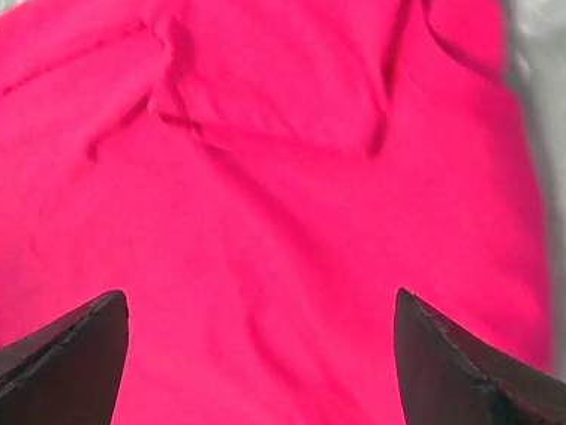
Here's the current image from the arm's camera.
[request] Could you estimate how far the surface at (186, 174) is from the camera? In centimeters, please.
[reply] 37.1
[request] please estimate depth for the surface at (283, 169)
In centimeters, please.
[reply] 32.7
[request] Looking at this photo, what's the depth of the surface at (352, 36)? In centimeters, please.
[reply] 29.5
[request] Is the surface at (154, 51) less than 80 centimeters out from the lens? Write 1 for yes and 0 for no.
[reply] 1
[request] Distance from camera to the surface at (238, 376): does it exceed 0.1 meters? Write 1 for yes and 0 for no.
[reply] 1
